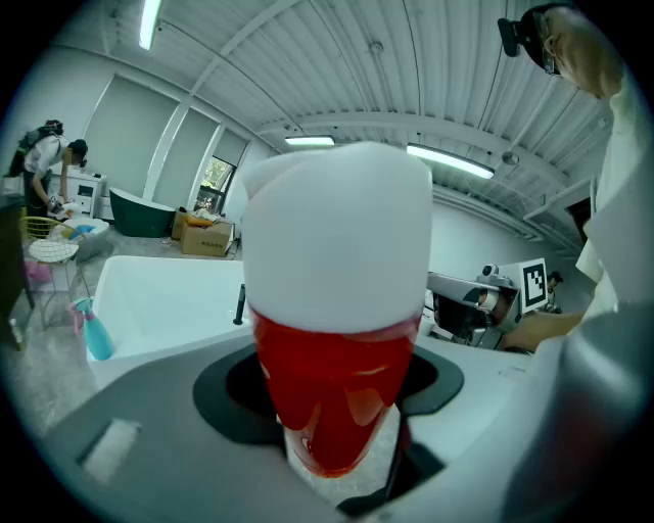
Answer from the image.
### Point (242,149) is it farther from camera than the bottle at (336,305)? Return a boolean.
True

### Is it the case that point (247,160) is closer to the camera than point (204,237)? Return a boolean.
False

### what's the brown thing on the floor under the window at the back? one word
box

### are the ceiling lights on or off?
the ceiling lights are on.

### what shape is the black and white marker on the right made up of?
a square with blocky patches

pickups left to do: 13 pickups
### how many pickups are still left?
there are 13 pickups left.

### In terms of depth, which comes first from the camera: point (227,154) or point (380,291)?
That's point (380,291).

